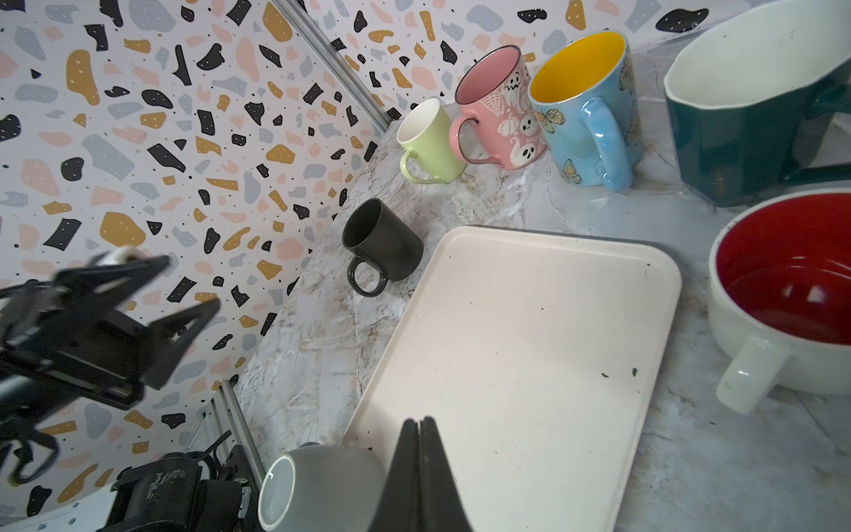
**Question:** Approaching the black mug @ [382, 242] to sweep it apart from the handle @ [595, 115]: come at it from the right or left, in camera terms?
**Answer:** right

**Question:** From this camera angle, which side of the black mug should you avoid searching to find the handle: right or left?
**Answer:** left

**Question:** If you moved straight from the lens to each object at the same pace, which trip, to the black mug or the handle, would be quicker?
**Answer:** the handle

